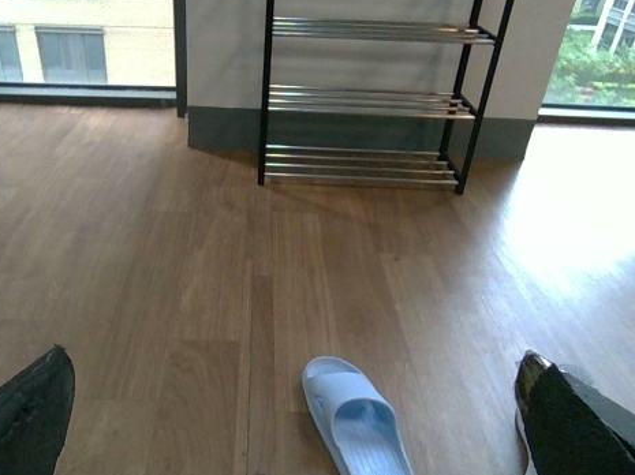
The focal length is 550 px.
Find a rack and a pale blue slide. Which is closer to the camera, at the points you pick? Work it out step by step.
Rack: at (279, 161), depth ≈ 142.9 cm
Pale blue slide: at (355, 421), depth ≈ 70.1 cm
Comparison: 70.1 < 142.9
Closer to the camera: pale blue slide
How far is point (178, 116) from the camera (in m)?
1.75
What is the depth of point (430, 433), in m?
0.71
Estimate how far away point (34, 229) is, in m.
1.12
